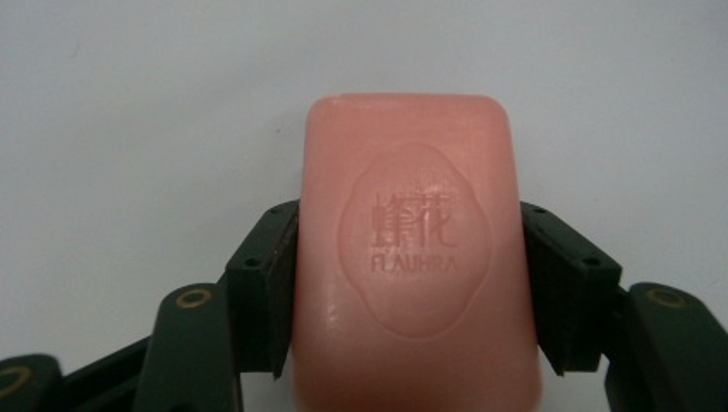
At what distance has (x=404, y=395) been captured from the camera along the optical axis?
0.230 feet

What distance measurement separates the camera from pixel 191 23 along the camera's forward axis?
0.446ft

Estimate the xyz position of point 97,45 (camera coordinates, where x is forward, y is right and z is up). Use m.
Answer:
(0.132, -0.096, 0.058)

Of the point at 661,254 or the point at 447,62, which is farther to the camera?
the point at 447,62

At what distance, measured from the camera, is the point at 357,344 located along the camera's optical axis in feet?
0.24

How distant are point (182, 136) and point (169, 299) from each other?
0.07 metres

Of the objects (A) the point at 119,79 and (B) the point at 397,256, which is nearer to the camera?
(B) the point at 397,256

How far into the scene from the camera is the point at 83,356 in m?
0.10

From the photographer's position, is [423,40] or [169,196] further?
[423,40]

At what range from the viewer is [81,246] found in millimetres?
110

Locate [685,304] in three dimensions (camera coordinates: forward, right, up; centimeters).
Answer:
(6.3, 5.4, -1.7)

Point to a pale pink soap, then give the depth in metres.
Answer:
[416,258], 0.076 metres

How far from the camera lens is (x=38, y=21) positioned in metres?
0.14

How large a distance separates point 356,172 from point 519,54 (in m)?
0.09

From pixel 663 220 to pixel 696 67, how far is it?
0.06 m

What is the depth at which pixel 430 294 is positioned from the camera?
7.4cm

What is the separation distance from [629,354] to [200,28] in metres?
0.16

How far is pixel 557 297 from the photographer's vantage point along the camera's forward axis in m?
0.07
